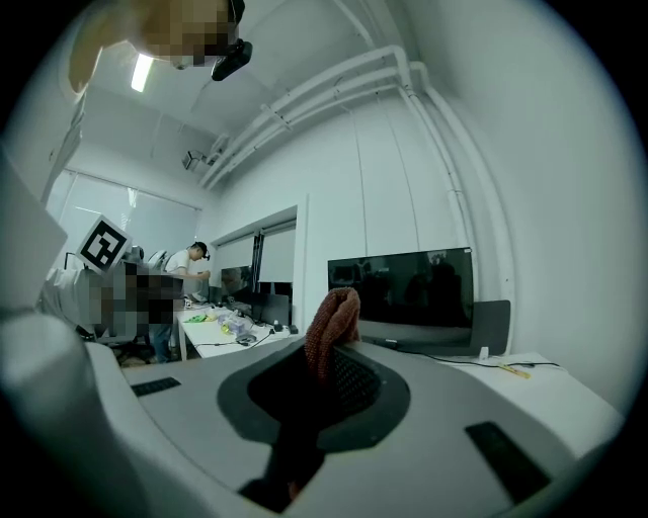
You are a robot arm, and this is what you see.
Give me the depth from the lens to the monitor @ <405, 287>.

~21.4 inches

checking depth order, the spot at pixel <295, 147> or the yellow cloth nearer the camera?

yellow cloth not visible

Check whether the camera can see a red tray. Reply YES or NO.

NO

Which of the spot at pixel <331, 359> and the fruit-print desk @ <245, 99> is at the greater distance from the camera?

not in this picture

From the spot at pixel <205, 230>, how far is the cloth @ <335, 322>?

~122.9 inches

